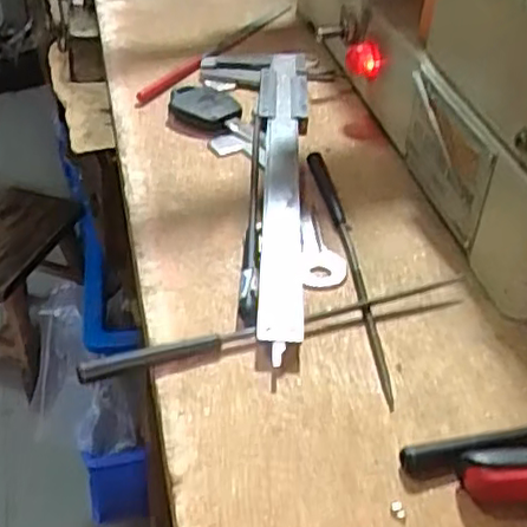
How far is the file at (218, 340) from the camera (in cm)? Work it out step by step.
Edge pixels: (76, 374), (460, 279)
Actual size ~ 13.3 cm
Size in pixels = sqrt((460 - 76)**2 + (374 - 279)**2) = 396 px
Focal length ~ 750 px
Depth = focal length * actual size / size in pixels = 750 * 13.3 / 396 = 25.2 cm
